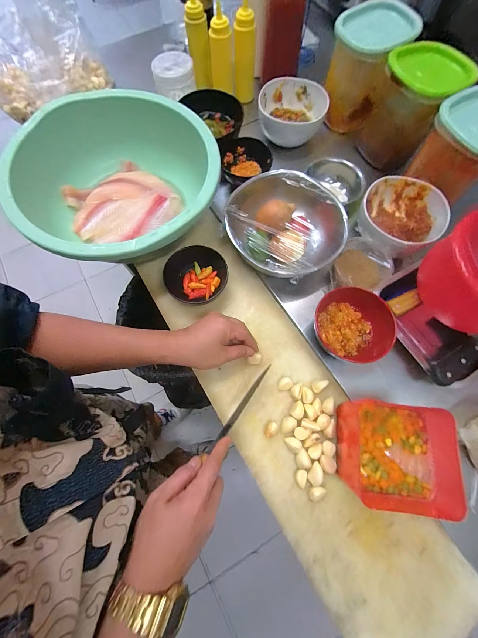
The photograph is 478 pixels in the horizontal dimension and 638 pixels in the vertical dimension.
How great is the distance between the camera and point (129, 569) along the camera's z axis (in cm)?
24.7

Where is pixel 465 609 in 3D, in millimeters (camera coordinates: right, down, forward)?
(293, 375, 325)

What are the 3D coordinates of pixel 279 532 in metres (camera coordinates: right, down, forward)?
(0.173, 0.919, 1.084)

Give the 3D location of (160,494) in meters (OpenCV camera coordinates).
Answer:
(-0.090, 0.201, 0.288)

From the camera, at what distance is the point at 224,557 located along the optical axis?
107.5 centimetres

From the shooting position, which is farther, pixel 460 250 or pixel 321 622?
pixel 321 622

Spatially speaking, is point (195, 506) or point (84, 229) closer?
point (195, 506)

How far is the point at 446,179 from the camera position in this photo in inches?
17.50

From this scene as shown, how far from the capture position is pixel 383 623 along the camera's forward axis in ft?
1.078

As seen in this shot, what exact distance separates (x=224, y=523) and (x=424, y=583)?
108.8cm

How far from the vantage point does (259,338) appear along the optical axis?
1.493ft

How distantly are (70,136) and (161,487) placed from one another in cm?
61.1

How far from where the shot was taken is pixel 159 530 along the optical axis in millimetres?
264

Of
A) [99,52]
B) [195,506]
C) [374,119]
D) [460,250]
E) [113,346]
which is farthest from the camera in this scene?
[99,52]

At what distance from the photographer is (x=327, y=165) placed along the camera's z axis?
0.534 m

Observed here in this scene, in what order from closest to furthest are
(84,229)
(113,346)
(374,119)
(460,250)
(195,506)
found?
(195,506) < (113,346) < (460,250) < (84,229) < (374,119)

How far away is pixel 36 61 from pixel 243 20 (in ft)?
1.408

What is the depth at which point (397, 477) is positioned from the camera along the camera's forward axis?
0.349 metres

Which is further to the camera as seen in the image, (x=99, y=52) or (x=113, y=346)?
(x=99, y=52)

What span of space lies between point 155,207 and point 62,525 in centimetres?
49.6

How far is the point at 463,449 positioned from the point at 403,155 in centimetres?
58.7

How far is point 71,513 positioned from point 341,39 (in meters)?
0.827

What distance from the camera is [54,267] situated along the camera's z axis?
163.0 cm
